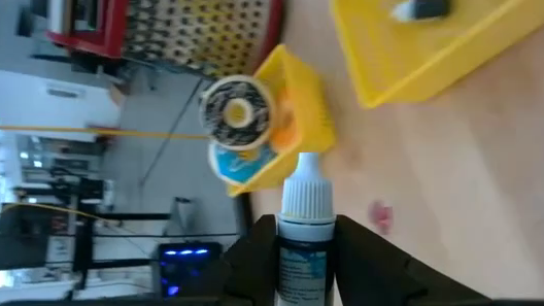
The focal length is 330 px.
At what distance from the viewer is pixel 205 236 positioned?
277.0 centimetres

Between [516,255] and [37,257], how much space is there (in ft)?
9.418

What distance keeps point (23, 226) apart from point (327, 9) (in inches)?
111.04

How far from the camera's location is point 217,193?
262.7 centimetres

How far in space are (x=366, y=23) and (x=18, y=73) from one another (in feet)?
18.600

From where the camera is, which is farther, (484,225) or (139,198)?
(139,198)

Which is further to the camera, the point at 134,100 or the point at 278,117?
the point at 134,100

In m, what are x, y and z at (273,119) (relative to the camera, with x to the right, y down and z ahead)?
(0.002, -0.036, 0.360)

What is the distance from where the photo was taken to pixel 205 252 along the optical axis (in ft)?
7.969

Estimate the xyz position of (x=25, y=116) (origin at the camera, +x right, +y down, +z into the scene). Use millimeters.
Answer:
(-3592, -524, 4834)

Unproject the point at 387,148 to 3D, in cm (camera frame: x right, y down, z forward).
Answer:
(9.8, -0.3, 28.1)

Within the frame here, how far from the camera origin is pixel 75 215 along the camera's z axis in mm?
2615

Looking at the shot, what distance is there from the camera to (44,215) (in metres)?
2.488

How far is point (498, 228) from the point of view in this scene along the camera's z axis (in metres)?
0.202

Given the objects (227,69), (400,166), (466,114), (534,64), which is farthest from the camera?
(227,69)

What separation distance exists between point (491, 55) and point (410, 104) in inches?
2.62

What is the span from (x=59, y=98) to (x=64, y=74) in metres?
0.368

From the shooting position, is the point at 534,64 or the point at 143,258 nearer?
the point at 534,64

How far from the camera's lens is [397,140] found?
0.274 metres

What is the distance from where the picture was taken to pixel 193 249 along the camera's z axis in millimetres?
2400

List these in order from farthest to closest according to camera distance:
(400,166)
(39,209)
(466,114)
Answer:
1. (39,209)
2. (400,166)
3. (466,114)

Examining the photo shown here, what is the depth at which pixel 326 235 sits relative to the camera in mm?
89

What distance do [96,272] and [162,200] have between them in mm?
1240
